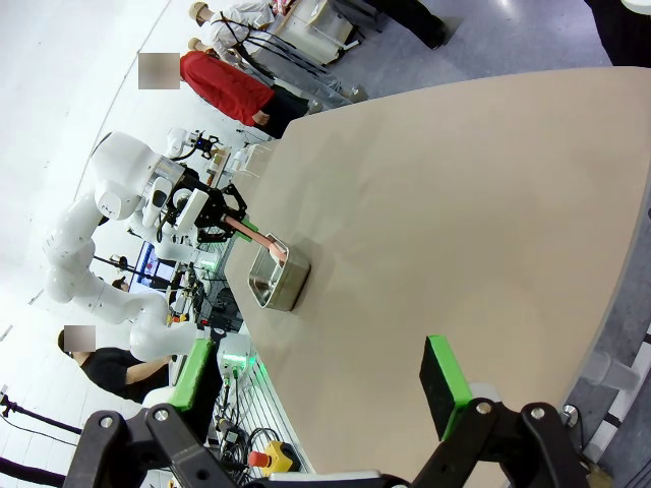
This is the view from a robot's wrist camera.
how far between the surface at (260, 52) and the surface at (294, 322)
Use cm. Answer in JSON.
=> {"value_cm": 274.4}
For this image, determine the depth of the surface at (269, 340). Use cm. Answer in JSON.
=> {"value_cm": 74.6}
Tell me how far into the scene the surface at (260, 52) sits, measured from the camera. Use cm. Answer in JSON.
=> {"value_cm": 271.9}
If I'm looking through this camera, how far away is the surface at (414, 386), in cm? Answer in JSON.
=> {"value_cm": 38.0}
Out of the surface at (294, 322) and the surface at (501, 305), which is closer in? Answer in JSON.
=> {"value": "surface at (501, 305)"}
